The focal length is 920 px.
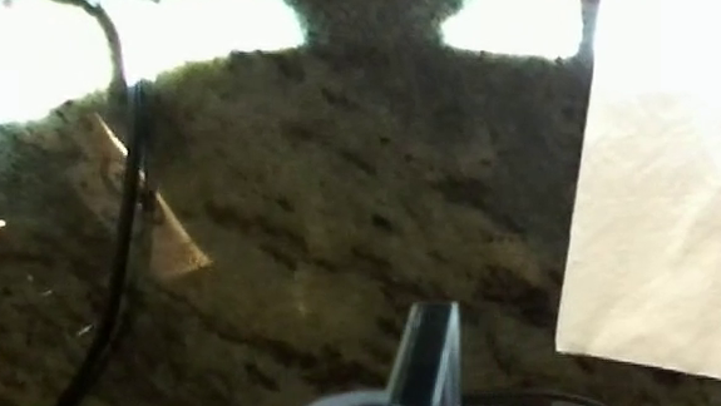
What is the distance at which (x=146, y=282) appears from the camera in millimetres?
420

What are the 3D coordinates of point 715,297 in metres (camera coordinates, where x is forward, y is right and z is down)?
(0.326, 0.132, 0.035)

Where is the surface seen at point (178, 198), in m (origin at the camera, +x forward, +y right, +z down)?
(0.408, -0.074, -0.001)

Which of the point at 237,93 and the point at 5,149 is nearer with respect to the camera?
the point at 237,93

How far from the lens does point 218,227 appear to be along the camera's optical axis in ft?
1.321

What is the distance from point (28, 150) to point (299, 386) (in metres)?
0.155

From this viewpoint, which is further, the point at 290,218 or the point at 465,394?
the point at 290,218

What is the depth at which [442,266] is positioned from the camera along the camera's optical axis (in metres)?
0.369

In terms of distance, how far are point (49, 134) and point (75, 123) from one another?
0.014m

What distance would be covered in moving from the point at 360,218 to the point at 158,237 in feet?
0.302

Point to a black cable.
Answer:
[117, 266]

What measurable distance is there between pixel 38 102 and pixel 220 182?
3.48 inches

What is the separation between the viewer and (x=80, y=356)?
43.7 cm

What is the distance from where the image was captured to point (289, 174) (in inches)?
15.25

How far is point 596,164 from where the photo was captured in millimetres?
336

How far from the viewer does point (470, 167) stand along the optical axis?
35.9 cm

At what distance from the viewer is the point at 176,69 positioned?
39.9 centimetres

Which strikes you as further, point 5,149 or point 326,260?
point 5,149
